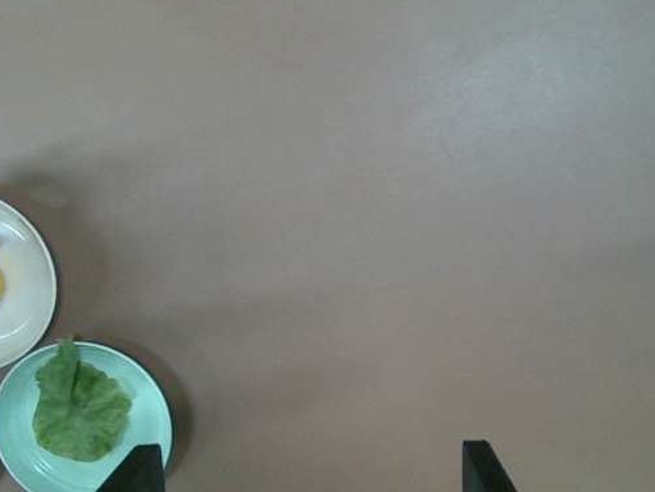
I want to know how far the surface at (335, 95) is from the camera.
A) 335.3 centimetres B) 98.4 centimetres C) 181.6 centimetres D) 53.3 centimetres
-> D
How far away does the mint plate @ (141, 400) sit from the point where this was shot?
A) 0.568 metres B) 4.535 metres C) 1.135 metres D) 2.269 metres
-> A
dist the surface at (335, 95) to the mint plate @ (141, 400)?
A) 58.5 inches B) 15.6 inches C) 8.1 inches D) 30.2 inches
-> B
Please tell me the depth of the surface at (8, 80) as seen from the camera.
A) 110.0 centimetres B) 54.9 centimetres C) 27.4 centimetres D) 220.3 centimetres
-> B
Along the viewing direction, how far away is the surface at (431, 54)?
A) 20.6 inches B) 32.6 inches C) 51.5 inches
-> A
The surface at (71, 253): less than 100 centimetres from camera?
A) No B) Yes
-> B
